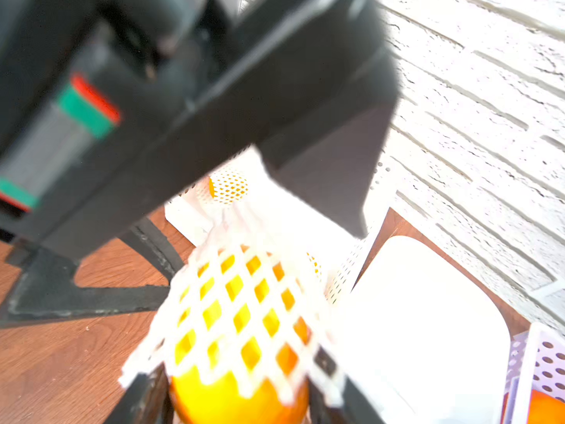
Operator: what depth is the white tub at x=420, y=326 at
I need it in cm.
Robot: Maybe 37.8 cm.
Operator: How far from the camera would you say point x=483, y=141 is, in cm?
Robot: I'd say 45.1 cm.
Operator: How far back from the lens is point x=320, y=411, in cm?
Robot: Around 6.7 cm.
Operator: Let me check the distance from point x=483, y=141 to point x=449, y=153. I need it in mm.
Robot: Looks like 45 mm.
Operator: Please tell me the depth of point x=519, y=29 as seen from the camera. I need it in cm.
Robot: Somewhere near 38.0 cm.
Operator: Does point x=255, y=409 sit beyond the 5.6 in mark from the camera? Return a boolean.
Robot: false
